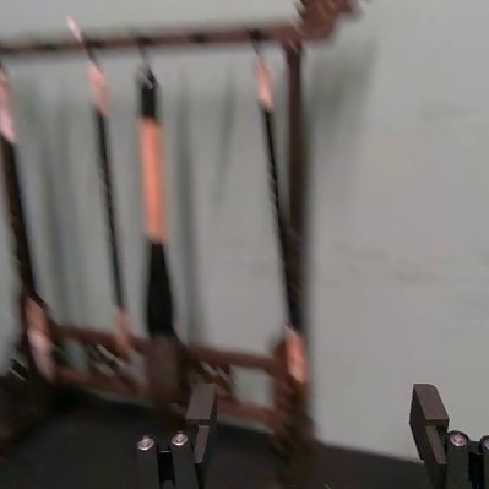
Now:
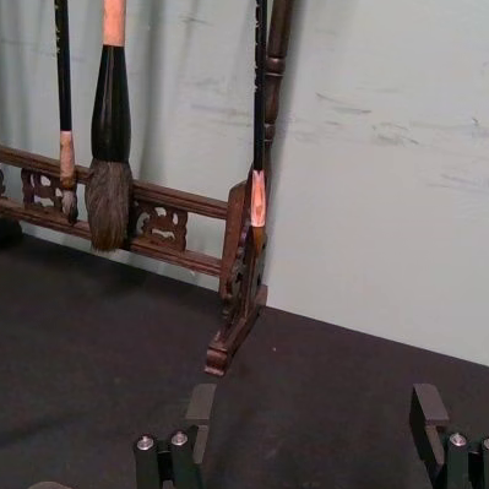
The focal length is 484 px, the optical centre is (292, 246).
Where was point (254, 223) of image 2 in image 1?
[293, 371]
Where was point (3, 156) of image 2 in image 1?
[65, 332]
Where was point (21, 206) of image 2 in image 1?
[86, 377]
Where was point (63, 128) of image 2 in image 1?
[115, 303]
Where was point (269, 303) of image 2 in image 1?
[319, 440]
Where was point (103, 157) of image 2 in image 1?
[154, 331]
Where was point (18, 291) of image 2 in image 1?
[85, 457]
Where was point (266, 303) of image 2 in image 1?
[317, 440]
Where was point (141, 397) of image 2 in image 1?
out of view
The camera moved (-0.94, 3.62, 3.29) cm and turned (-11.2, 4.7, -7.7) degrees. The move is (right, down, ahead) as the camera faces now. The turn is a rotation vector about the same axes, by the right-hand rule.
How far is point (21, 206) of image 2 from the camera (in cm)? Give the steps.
Same point in image 1: (86, 377)
Lens distortion: small
Corrected for the turn = (86, 377) rotated by (11.2, -4.7, 7.7) degrees = (34, 251)
Parallax in y = 251 - 206 = 45 px
Pixels from centre = 251 - 246 = 5 px
Depth = (focal length * move down - pixels from centre * move ahead) / parallax = (484 * 3.62 - 5 * 3.29) / 45 = (1752.08 - 16.45) / 45 = 1735.63 / 45 = 38.6 cm
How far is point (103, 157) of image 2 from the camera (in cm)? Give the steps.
Same point in image 1: (154, 331)
Lens distortion: small
Corrected for the turn = (154, 331) rotated by (11.2, -4.7, 7.7) degrees = (108, 215)
Parallax in y = 215 - 157 = 58 px
Pixels from centre = 215 - 246 = -31 px
Depth = (focal length * move down - pixels from centre * move ahead) / parallax = (484 * 3.62 - (-31) * 3.29) / 58 = (1752.08 - (-101.99)) / 58 = 1854.07 / 58 = 32.0 cm
